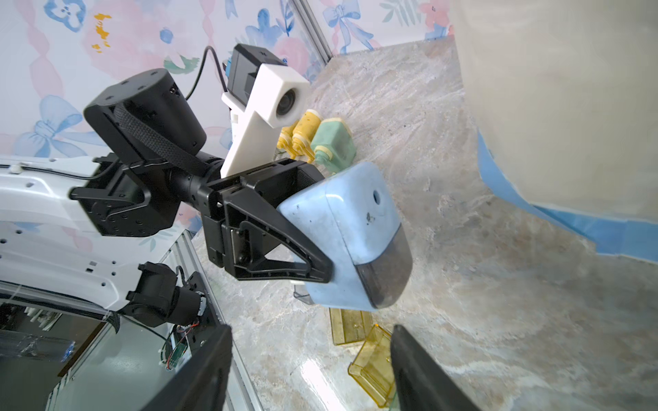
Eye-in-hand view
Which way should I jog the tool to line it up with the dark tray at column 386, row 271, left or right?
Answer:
Right.
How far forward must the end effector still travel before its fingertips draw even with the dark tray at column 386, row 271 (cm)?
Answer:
4.3 centimeters.
